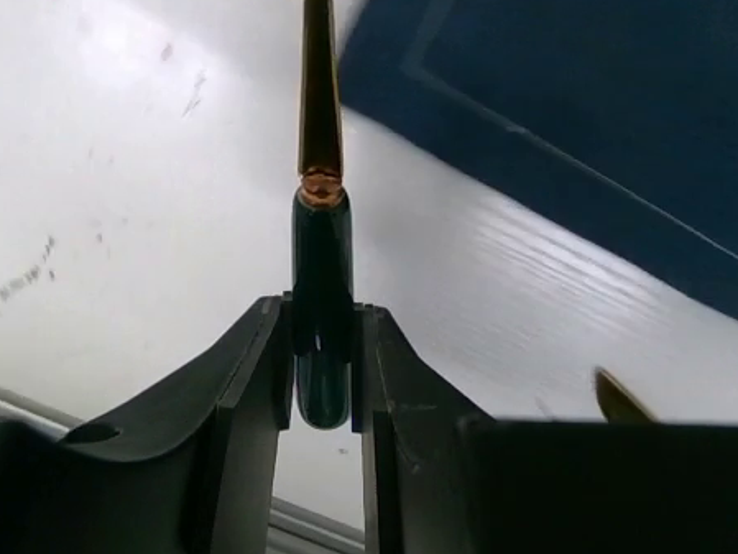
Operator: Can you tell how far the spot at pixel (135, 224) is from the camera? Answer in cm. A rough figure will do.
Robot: Estimated at 21 centimeters.
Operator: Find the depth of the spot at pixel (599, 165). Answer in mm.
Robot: Depth: 181 millimeters.
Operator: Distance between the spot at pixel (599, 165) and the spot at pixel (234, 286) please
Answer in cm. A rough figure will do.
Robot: Roughly 12 centimeters in a straight line.
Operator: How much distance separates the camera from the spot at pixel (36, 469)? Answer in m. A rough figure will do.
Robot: Roughly 0.04 meters from the viewpoint.
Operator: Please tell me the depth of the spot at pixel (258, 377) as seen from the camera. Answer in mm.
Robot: About 114 millimeters from the camera.
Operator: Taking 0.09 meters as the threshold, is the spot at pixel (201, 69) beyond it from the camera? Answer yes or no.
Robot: Yes.
